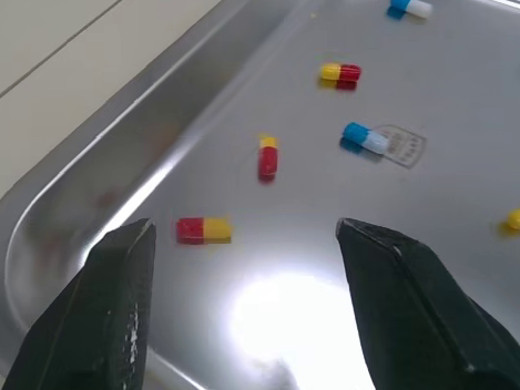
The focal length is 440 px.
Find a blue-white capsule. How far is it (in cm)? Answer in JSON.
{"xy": [355, 132], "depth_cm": 18.0}
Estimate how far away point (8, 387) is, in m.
0.061
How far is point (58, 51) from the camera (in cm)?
23.3
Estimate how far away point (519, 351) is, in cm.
6.2
